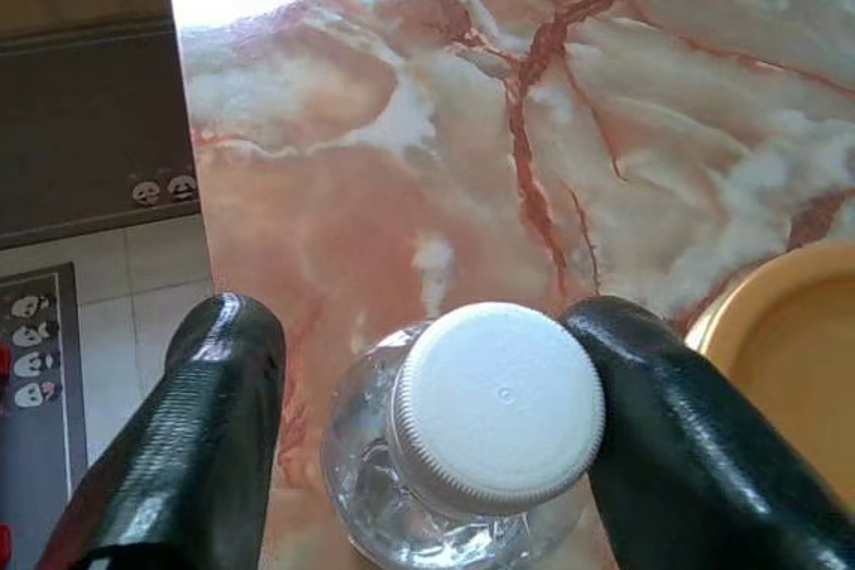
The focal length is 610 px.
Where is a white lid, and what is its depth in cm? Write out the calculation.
Position in the image: (497, 423)
Opposite edges: (484, 513), (513, 305)
Apparent span = √((513 - 484)² + (513 - 305)²) = 210 px
True span ≈ 2.8 cm
Depth = focal length · true span / apparent span = 610 · 2.8 / 210 = 8.1 cm
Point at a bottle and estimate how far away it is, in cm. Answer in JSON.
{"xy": [462, 435], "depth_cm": 7.7}
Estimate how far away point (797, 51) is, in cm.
30.3
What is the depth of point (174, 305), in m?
1.035
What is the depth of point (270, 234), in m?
0.249
